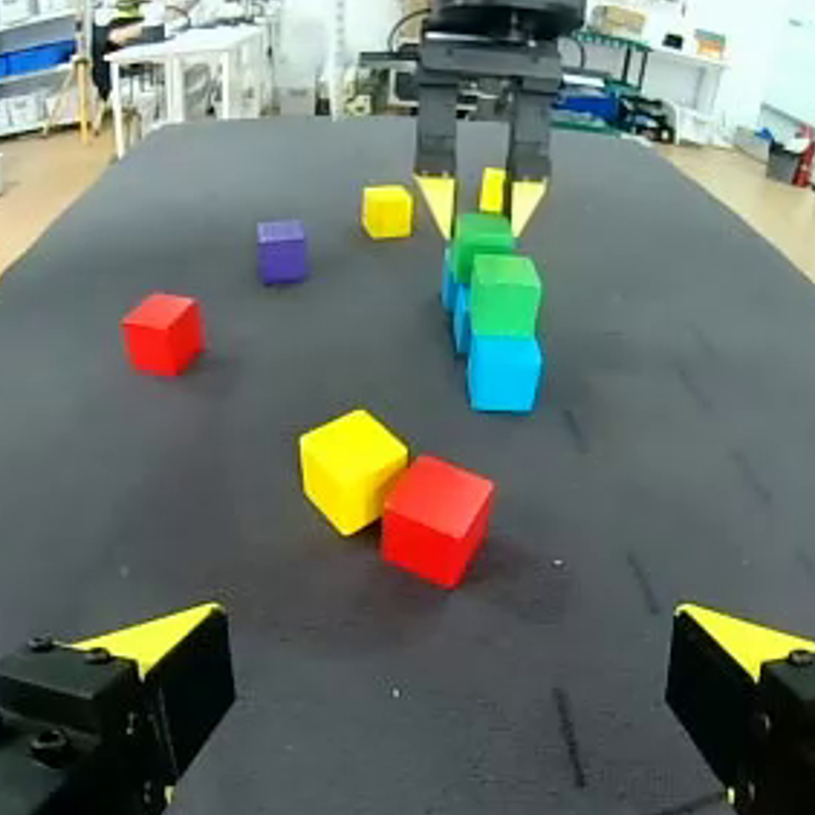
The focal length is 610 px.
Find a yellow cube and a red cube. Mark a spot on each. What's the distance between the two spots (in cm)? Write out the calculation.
Yellow cube: pixel (354, 458), depth ≈ 21.5 cm
Red cube: pixel (437, 507), depth ≈ 20.4 cm
Offset across the image ≈ 3.4 cm
Depth offset = 21.5 - 20.4 = 1.1 cm
Total distance = sqrt(offset across the image^2 + depth offset^2) = sqrt(3.4^2 + 1.1^2) = 3.6 cm
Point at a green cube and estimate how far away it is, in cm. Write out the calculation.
Location: (507, 290)
Edge pixels: (505, 255), (505, 336)
Size in pixels = 336 - 255 = 81 px
Real size ≈ 4.0 cm
Distance from the camera = focal length * real size / size in pixels = 610 * 4.0 / 81 = 30.1 cm
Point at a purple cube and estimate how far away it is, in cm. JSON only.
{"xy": [276, 235], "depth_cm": 35.8}
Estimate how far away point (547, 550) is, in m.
0.232
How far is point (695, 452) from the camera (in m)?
0.288
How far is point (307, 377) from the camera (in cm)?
30.0
